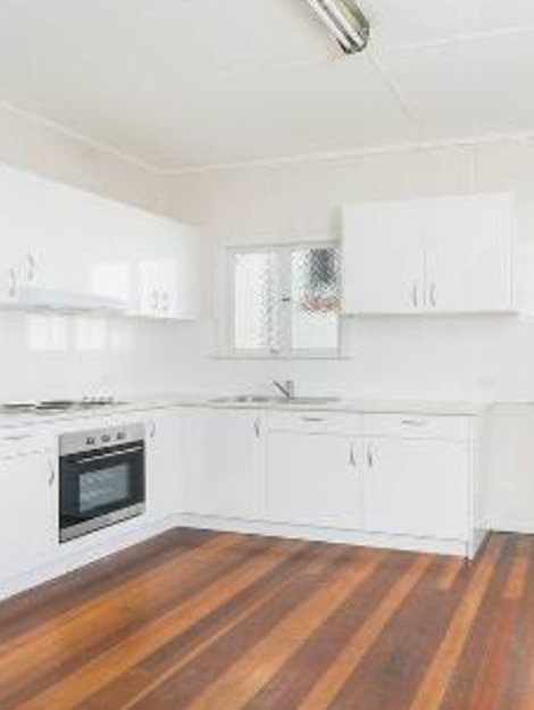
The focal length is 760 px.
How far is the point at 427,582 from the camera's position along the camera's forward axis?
13.3 ft

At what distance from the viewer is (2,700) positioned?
272 cm

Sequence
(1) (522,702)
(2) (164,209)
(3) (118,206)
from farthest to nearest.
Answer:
(2) (164,209) > (3) (118,206) > (1) (522,702)

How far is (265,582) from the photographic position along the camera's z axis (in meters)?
4.08

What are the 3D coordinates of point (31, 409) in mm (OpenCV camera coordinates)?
(-1284, 297, 4137)

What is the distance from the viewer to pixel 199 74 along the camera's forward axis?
13.1 ft

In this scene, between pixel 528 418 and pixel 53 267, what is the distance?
10.4 ft

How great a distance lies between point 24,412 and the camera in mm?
3934

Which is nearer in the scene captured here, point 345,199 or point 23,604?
point 23,604

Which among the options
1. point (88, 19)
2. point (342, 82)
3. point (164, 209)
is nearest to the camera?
point (88, 19)

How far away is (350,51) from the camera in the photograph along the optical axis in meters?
3.52

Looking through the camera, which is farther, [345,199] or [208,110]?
[345,199]

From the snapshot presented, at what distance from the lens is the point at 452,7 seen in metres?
3.20

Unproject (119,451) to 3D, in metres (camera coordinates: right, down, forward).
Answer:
(-0.88, 0.57, 4.52)

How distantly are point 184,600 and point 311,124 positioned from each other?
9.72 ft

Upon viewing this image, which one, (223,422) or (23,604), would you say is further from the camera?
(223,422)

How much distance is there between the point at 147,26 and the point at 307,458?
2709 millimetres

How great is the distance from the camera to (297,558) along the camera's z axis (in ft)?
14.8

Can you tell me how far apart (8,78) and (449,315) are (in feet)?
10.1

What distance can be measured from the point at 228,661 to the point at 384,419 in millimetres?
2025

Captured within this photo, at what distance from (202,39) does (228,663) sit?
109 inches

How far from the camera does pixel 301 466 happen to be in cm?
489

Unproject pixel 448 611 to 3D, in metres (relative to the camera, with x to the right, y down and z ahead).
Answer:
(0.86, 1.22, 3.60)
